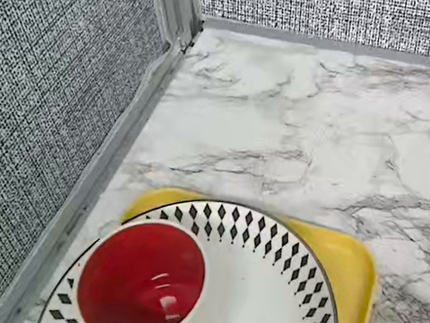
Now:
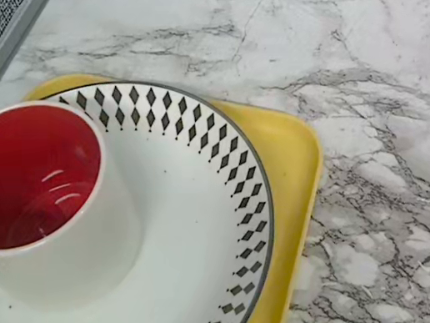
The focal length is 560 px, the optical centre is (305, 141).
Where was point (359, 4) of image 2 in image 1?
[410, 137]
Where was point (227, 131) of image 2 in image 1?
[298, 249]
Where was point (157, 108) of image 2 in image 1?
[239, 224]
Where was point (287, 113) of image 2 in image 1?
[346, 233]
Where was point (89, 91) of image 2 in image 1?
[185, 206]
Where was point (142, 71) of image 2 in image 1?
[223, 187]
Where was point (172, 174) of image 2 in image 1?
[248, 282]
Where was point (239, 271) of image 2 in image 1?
out of view
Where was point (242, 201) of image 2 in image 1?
[309, 311]
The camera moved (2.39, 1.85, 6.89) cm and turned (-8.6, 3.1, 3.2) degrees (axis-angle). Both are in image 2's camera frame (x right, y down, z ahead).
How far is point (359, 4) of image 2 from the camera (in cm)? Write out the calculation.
In image 1: (410, 137)
Lens distortion: small, but non-square pixels can throw off triangulation
Estimated depth ≈ 46.2 cm
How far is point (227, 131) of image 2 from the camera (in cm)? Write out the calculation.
In image 1: (298, 249)
Lens distortion: small, but non-square pixels can throw off triangulation
Estimated depth ≈ 34.6 cm
